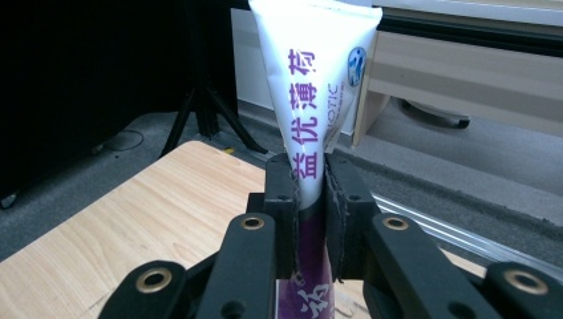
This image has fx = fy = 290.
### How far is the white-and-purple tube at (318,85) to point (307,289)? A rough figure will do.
68 millimetres

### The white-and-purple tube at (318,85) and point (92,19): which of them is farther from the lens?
point (92,19)

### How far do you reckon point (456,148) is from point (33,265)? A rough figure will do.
1682 millimetres

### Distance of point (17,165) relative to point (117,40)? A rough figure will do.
673 millimetres

